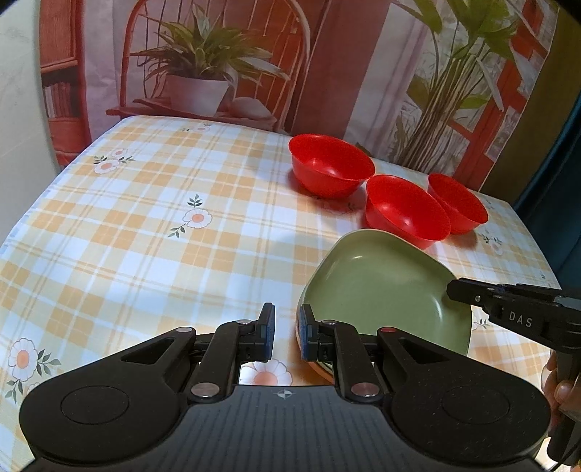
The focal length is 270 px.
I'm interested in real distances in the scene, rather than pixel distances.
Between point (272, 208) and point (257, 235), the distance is 5 cm.
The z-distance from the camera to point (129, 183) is 30 cm.
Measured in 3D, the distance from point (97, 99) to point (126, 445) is 77 cm.
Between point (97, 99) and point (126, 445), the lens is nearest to point (126, 445).
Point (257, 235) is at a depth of 29 cm.
